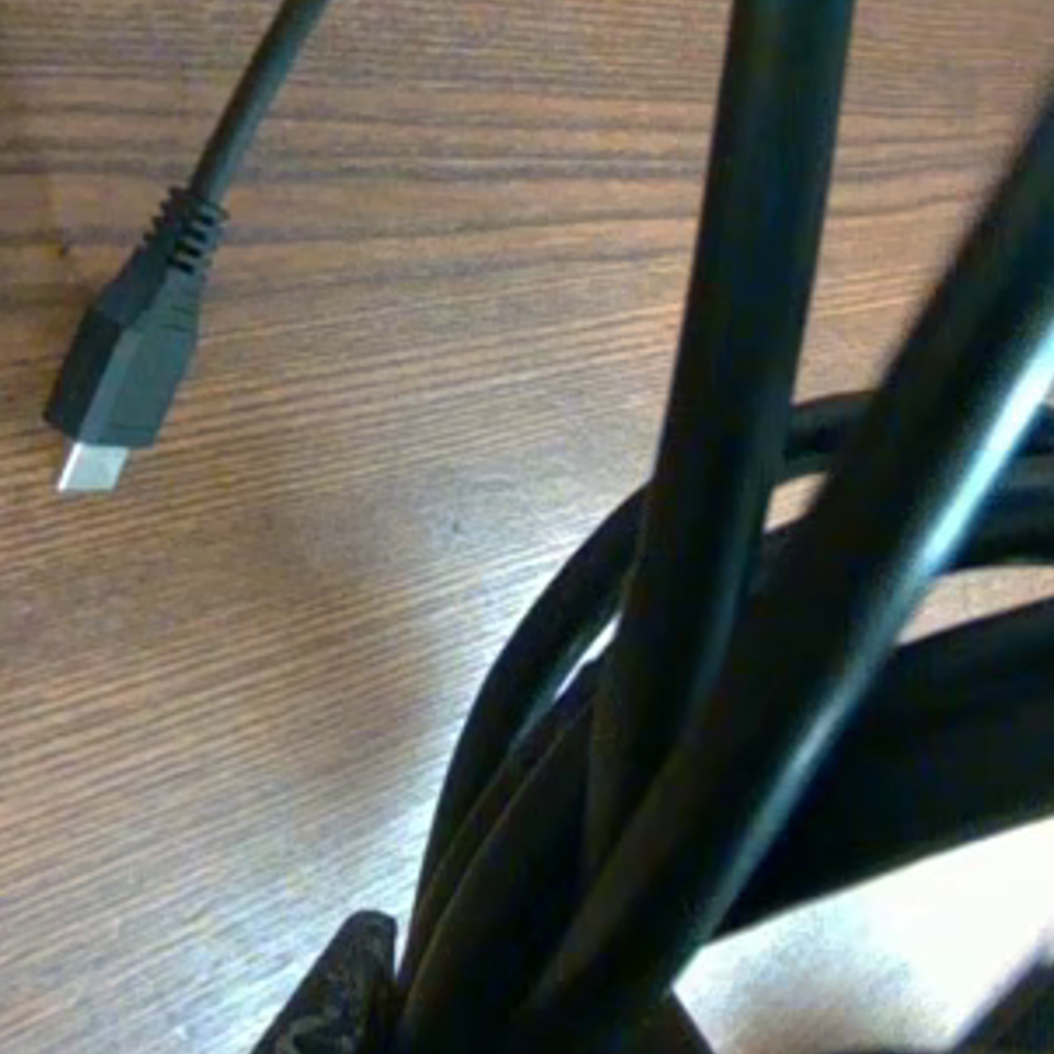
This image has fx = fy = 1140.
[INFO] the small plug span: 55 mm.
[INFO] the small plug width estimate: 18 mm.
[INFO] measured depth of the small plug: 192 mm.
